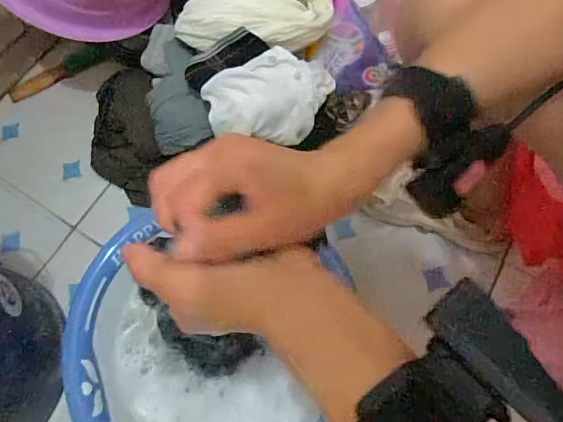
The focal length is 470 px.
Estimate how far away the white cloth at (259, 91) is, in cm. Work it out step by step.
Edges: (201, 89), (334, 89)
Physical size ≈ 18.3 cm
Size in pixels = 334 - 201 = 133 px
Distance from the camera = focal length · physical size / size in pixels = 470 · 18.3 / 133 = 64.7 cm
